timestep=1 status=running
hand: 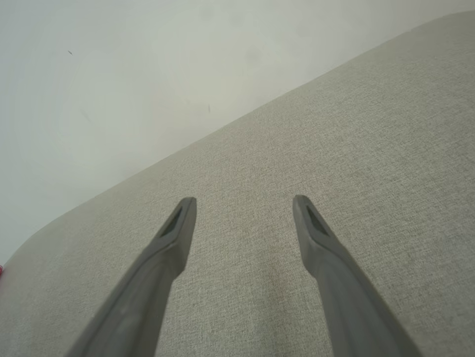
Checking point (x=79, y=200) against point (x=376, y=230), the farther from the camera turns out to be point (x=79, y=200).
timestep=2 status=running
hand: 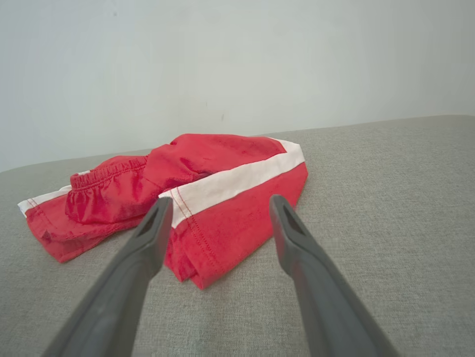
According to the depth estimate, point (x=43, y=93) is 64.3 cm from the camera.
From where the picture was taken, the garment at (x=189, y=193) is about 19.7 cm away.
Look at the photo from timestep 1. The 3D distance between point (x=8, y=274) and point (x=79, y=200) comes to 38.9 cm.
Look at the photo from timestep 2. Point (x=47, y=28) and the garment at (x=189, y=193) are 66.0 cm apart.
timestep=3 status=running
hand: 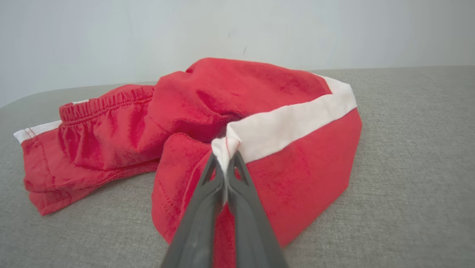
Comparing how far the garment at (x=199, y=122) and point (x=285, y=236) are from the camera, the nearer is point (x=285, y=236).
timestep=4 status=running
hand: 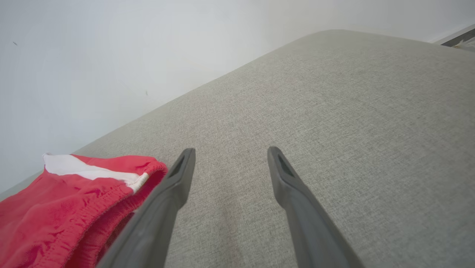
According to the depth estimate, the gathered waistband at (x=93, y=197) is 14.3 cm from the camera.
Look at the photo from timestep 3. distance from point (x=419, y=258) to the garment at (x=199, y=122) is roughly 14.8 cm
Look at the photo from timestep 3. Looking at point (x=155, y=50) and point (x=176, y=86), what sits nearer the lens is point (x=176, y=86).
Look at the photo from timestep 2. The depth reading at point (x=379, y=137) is 35.7 cm.
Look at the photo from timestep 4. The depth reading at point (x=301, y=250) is 6.2 cm.
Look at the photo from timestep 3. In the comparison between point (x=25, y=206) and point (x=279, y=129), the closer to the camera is point (x=279, y=129).
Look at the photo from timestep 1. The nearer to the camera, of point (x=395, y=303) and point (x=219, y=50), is point (x=395, y=303).
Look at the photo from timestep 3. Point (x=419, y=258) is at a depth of 9.9 cm.
